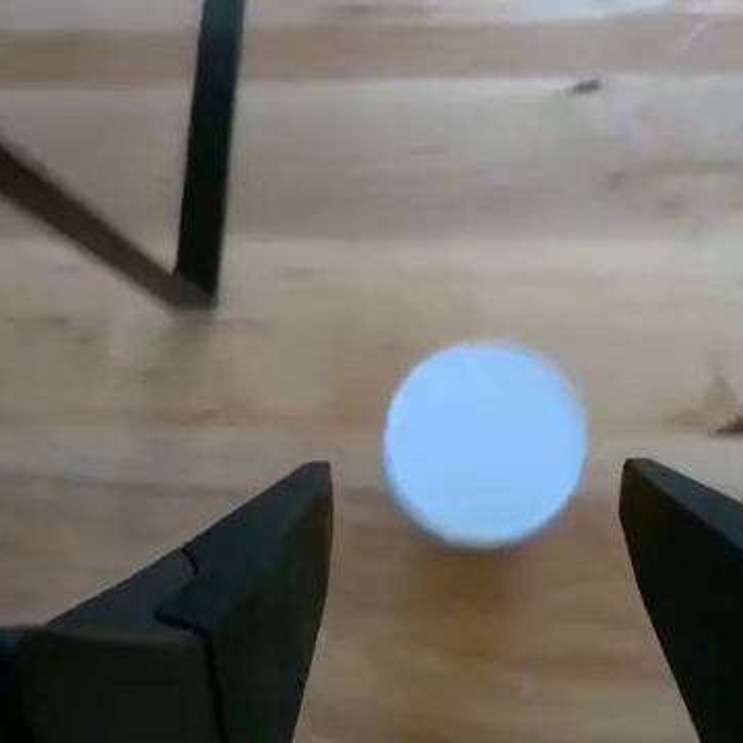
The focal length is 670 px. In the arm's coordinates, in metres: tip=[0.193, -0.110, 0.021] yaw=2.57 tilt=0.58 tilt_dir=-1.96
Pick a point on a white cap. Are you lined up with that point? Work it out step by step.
White cap: at (486, 436)
Spot straight below the gripper: (488, 485)
Offset right in the picture: about 0.000 m
Offset up in the picture: about 0.005 m
Picture right, in the arm's axes = (cos(yaw), sin(yaw)) = (cos(2.57), sin(2.57)) = (-0.841, 0.541)
Picture up, in the arm's axes = (-sin(yaw), cos(yaw)) = (-0.541, -0.841)
Move = offset right * picture right + offset up * picture up = 0.000 * (-0.841, 0.541) + 0.005 * (-0.541, -0.841) = (-0.003, -0.004) m
Goal = tip + move = (0.193, -0.110) + (-0.003, -0.004) = (0.190, -0.114) m
Distance to move = sqrt((-0.003)^2 + (-0.004)^2) = 0.005 m
Lined up (within 0.02 m)? 0.005 < 0.02, so yes
